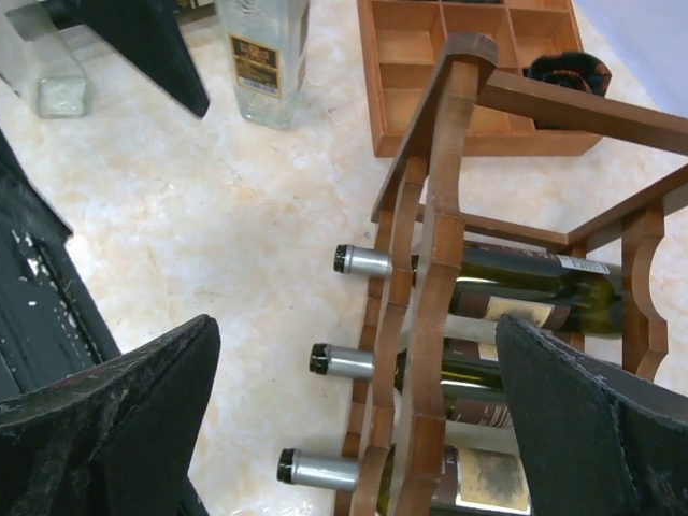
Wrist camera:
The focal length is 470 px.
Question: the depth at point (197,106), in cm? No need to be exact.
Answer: 23 cm.

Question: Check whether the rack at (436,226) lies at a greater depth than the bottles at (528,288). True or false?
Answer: False.

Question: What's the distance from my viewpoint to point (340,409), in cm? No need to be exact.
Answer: 45 cm.

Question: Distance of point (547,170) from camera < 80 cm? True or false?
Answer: True.

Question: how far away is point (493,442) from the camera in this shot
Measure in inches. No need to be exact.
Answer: 17 in.

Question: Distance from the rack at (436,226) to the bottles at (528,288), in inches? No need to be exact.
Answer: 9 in.

